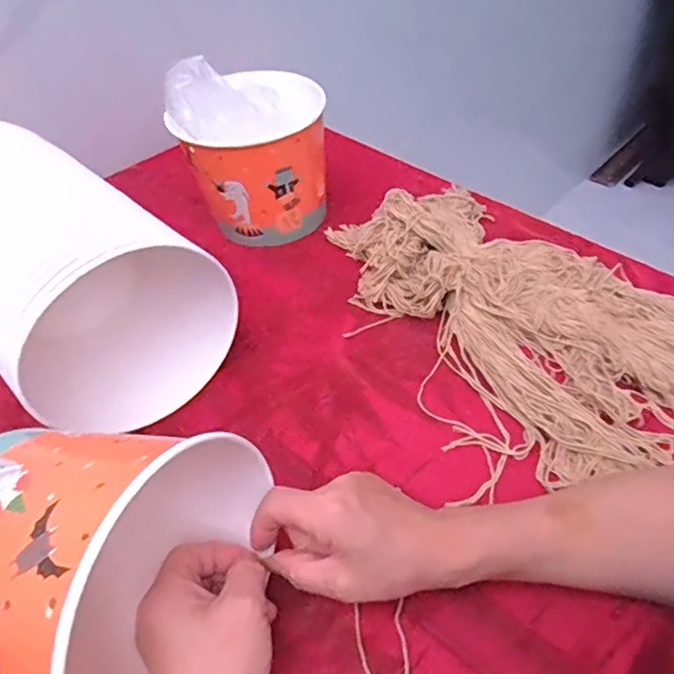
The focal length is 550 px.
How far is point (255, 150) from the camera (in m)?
0.529
